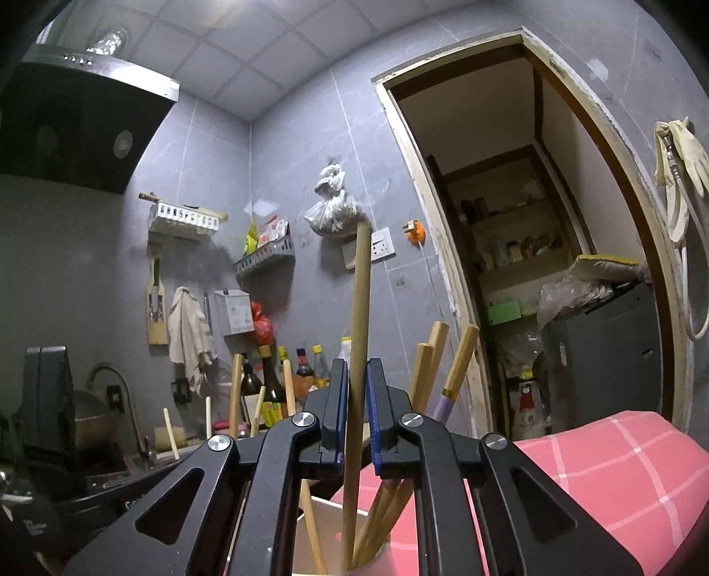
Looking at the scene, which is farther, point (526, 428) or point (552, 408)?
point (526, 428)

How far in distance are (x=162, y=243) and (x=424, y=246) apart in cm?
87.6

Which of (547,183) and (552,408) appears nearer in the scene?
(552,408)

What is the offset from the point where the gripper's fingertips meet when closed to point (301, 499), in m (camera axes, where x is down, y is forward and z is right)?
(0.096, 0.010, -0.034)

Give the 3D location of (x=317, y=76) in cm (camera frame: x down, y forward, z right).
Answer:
(-114.3, 107.0, -17.9)

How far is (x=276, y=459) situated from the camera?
0.061 metres

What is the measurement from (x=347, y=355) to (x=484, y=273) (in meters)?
1.466

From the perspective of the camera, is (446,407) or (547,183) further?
(547,183)

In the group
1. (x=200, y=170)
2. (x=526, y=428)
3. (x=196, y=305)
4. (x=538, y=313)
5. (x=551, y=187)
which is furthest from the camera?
(x=551, y=187)

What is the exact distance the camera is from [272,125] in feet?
3.943

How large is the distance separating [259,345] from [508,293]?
1.686 m

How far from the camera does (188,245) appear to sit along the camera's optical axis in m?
0.875

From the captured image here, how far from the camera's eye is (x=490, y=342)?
54.82 inches

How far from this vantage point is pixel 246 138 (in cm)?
127.2

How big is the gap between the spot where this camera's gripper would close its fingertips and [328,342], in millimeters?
792

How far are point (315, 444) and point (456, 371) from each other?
0.060 metres

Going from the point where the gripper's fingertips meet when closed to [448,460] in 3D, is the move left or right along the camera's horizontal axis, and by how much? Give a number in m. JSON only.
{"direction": "right", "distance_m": 0.024}

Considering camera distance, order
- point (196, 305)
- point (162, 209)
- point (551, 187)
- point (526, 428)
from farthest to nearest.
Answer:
point (551, 187) → point (526, 428) → point (196, 305) → point (162, 209)

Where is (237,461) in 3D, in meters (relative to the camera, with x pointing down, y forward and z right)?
(0.047, 0.063, -0.033)

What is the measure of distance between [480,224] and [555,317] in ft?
3.648

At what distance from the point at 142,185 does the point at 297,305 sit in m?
0.774

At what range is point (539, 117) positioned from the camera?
1174 mm

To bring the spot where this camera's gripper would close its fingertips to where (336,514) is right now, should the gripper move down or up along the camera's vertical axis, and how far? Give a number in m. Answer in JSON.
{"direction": "down", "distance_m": 0.096}

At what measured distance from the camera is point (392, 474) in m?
0.066

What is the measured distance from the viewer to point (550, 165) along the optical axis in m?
1.410

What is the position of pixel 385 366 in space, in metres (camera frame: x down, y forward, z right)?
(0.211, 0.795, 0.100)

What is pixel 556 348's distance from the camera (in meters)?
0.959
